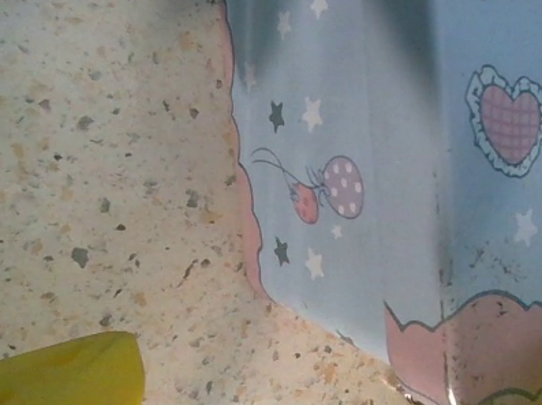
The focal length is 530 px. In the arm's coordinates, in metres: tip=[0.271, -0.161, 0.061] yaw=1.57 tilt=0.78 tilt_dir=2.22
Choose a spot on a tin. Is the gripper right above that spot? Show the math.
Tin: pixel (456, 113)
Spot straight below the gripper: (353, 362)
Offset right in the picture ≈ 0.000 m
Offset up in the picture ≈ 0.042 m
Picture right, in the arm's axes = (cos(yaw), sin(yaw)) = (cos(1.57), sin(1.57)) = (0.001, 1.000)
Picture up, in the arm's axes = (-sin(yaw), cos(yaw)) = (-1.000, 0.001)
Move = offset right × picture right + offset up × picture up = 0.000 × (0.001, 1.000) + 0.042 × (-1.000, 0.001) = (-0.042, 0.000) m
Target = tip + move = (0.271, -0.161) + (-0.042, 0.000) = (0.229, -0.161) m
Length of the move = √((-0.042)² + 0.000²) = 0.042 m
Lined up (within 0.02 m)? 0.042 ≥ 0.02, so no
